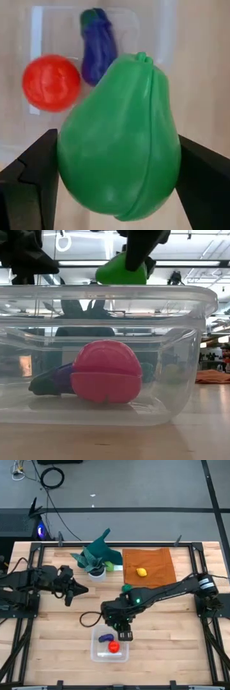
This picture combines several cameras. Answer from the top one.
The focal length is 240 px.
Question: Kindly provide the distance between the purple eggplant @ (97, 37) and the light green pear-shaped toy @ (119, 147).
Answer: ~14.9 cm

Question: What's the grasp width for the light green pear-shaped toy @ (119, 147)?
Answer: ~4.5 cm

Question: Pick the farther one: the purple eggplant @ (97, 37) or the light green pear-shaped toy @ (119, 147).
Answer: the purple eggplant

